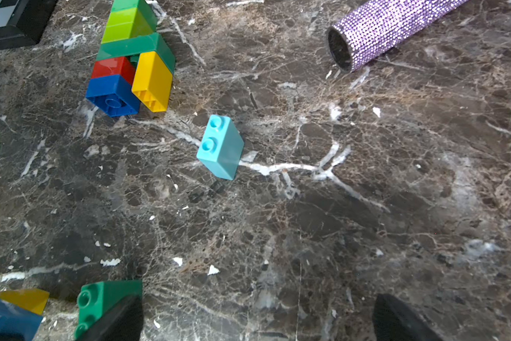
A vertical partition drawn in the image halfway between the loose light blue brick @ <219, 148> and the dark green brick @ <94, 301> splits the picture in two. Which part holds the loose light blue brick @ <219, 148>: right or left?
right
The dark green brick @ <94, 301> lands on which side, right or left, if the image is flipped top-to-bottom?
left
